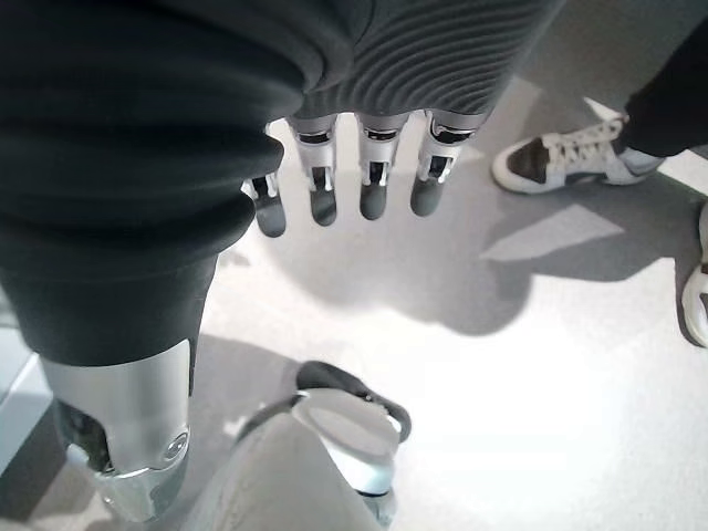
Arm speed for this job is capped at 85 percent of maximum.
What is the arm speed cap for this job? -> 85 percent of maximum
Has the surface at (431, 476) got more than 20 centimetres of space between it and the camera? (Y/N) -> Y.
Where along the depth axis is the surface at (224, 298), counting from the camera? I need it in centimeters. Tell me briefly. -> Depth: 57.6 centimetres.
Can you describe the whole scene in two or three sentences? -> The view looks down past a dark, ribbed robotic hand with silver and grey fingers toward a pale, brightly lit floor. On the right, someone in dark trousers and black-and-white sneakers is standing nearby. A pale, rounded form with dark and white parts at its end is at the bottom, and shadows fall across the floor.
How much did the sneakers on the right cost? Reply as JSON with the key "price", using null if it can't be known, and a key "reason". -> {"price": null, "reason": "The photo does not show what the sneakers cost."}
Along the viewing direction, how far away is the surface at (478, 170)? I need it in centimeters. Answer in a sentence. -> The surface at (478, 170) sits about 57.7 centimetres away.
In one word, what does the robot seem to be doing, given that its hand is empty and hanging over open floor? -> Idling
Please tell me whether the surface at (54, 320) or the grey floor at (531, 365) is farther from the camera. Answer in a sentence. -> I think the grey floor at (531, 365).
